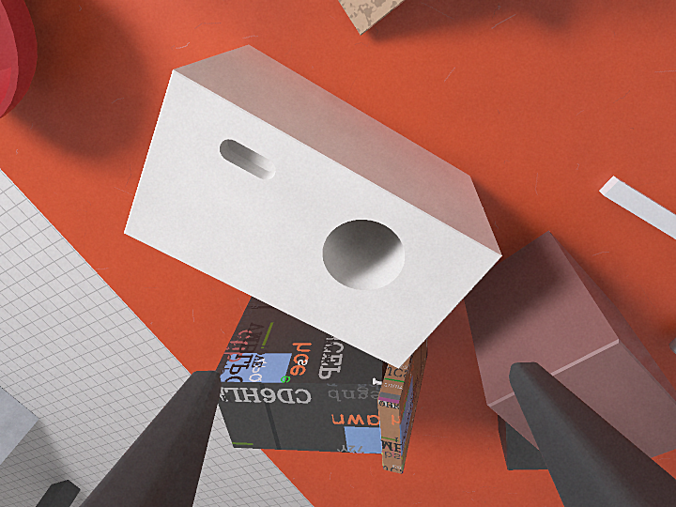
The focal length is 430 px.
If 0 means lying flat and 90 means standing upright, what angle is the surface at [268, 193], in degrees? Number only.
0

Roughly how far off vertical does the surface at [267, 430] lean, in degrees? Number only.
90

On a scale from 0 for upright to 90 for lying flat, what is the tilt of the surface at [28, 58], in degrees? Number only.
15

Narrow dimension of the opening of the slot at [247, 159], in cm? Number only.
0.8

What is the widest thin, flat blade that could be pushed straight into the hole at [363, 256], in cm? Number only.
3.0

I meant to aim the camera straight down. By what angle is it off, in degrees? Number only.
32

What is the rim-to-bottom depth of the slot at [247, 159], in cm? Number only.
0.8

